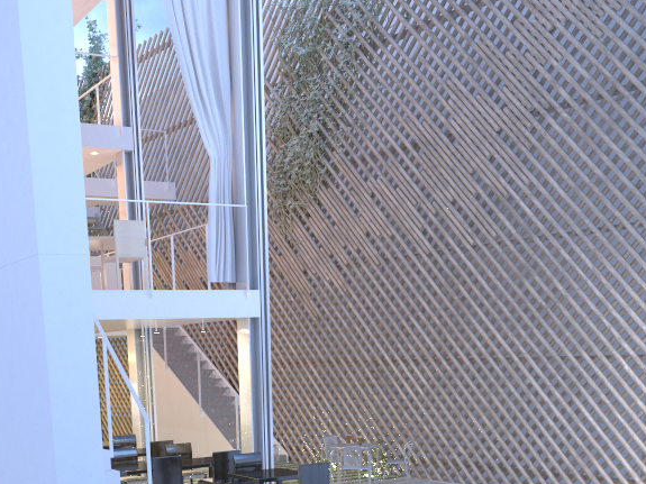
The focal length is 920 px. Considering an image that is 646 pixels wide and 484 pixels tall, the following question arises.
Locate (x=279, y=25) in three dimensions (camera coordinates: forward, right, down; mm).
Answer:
(8977, -401, -1712)

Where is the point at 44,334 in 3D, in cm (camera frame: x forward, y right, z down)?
(338, -100, 31)

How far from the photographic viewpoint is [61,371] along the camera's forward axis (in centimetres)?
339

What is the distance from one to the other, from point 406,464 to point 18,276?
3947mm

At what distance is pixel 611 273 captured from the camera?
6180 millimetres

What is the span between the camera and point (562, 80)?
8127 mm

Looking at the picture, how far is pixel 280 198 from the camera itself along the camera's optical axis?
345 inches

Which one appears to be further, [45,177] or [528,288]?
[528,288]

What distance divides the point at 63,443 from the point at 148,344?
4.30 m

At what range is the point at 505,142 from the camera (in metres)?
6.94

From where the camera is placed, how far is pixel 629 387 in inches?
236

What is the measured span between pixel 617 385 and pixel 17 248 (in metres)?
4.01

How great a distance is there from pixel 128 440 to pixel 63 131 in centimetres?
405

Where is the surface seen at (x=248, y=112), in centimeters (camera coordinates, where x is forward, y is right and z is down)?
(624, -46, -73)

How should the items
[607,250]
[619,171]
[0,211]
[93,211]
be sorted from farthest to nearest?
[93,211]
[607,250]
[619,171]
[0,211]

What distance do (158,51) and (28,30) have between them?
710cm

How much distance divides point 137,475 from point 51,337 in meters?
2.93

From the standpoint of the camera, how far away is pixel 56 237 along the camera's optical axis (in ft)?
11.3

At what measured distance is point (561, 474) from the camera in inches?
246

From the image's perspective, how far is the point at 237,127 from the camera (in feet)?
20.3

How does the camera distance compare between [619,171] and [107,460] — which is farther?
[619,171]

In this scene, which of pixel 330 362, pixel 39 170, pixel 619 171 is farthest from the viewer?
pixel 330 362
